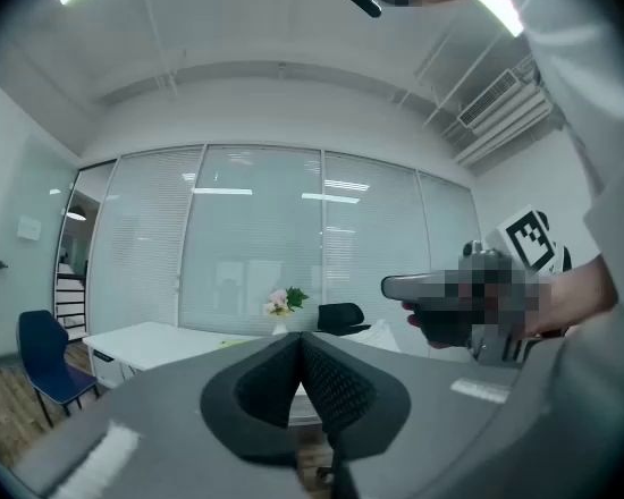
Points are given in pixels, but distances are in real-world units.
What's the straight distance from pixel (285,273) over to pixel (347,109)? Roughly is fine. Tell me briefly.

Best guess: 2.0 m.

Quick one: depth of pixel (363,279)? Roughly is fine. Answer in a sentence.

The camera is 1.3 m from pixel (363,279).

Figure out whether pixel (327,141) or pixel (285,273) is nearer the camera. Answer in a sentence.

The nearer one is pixel (285,273).

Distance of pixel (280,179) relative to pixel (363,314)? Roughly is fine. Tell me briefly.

1.2 m

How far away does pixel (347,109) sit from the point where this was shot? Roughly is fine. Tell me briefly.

1.7 m or so.

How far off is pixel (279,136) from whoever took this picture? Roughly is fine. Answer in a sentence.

It's about 1.4 m away.

